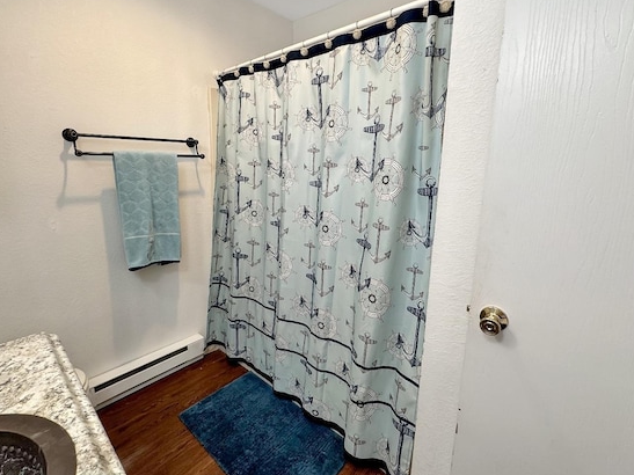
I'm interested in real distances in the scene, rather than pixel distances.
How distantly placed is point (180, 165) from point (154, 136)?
0.20 m

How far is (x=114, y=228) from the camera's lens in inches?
53.9

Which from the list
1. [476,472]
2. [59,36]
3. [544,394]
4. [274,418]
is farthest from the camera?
[274,418]

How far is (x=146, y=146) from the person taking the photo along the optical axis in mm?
1394

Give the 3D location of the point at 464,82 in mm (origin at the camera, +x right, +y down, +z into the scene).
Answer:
(386, -415, 750)

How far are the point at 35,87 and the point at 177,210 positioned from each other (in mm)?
753

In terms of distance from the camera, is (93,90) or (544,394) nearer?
(544,394)

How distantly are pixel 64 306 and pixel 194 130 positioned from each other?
1.12 meters

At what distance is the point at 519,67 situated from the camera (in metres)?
0.61

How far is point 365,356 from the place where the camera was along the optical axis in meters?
1.21

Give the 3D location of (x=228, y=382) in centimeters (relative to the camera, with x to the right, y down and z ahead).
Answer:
(-56, 89, 174)

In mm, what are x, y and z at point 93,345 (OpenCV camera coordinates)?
(-1181, 564, 1411)

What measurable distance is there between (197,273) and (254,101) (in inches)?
44.0

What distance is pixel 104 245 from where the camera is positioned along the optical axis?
4.43ft

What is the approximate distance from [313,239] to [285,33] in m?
1.61

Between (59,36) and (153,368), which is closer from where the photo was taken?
(59,36)

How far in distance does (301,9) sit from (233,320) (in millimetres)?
2123

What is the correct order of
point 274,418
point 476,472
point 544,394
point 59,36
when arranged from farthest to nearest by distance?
point 274,418 > point 59,36 > point 476,472 > point 544,394

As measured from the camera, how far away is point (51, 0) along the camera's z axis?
1017 millimetres

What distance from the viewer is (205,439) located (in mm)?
1377

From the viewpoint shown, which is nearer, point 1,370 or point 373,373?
point 1,370

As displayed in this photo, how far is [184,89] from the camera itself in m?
1.47

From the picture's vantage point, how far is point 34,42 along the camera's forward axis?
1.01 metres
